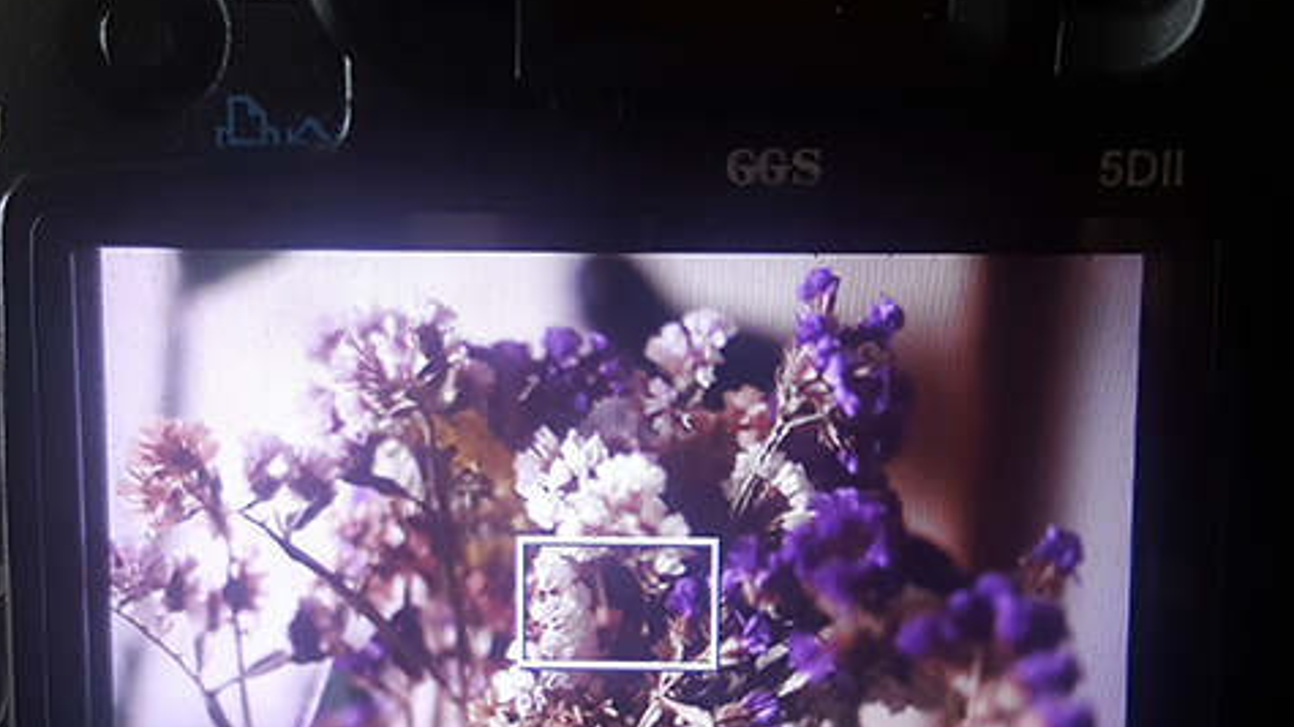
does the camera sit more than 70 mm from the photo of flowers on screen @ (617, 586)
yes

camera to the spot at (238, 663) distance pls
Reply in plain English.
The camera is 112 mm from the spot at (238, 663).

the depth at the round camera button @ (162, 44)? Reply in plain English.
Around 111 mm.

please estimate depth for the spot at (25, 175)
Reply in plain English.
That's 111 mm.

